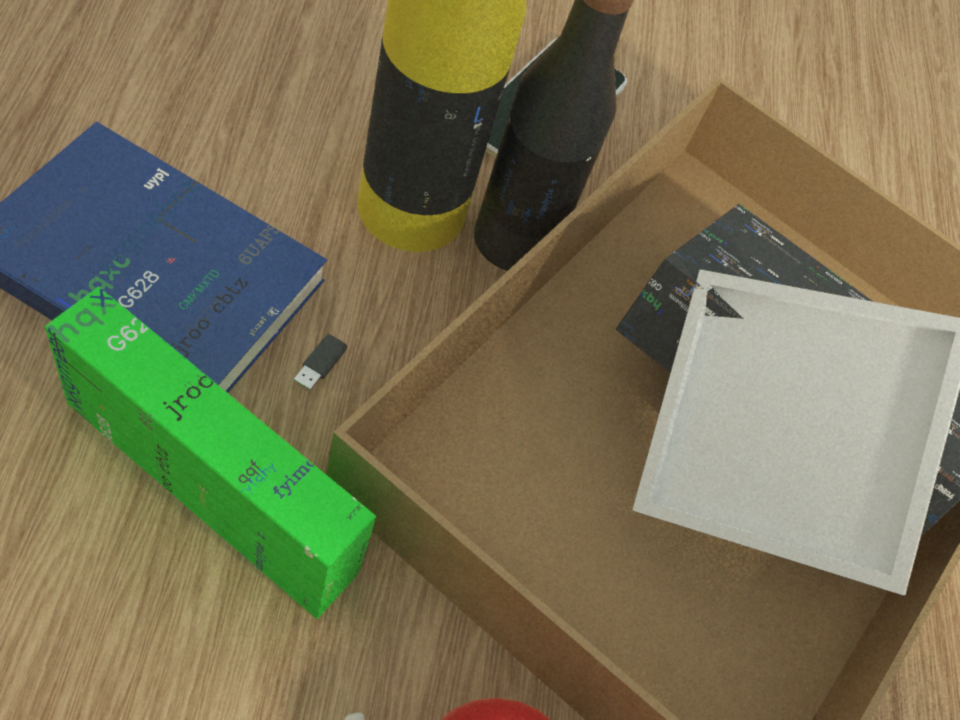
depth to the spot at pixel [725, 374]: 22.9 in
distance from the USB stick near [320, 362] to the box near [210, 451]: 5.5 in
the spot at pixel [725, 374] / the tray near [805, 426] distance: 2.1 in
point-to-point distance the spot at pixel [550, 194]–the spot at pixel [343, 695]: 12.5 in
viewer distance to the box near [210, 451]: 20.3 in
